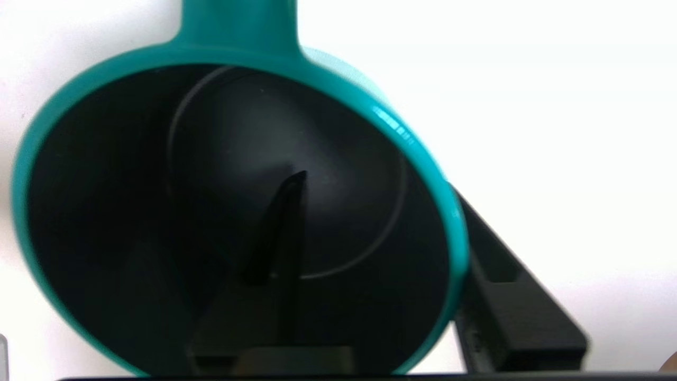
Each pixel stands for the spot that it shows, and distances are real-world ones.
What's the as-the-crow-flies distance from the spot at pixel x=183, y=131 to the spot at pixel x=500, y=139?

Roughly 4.8 inches.

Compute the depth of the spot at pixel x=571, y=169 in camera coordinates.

Roughly 6.0 inches.

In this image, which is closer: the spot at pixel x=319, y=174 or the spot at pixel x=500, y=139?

The spot at pixel x=319, y=174.

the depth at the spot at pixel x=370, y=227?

Roughly 4.5 inches.

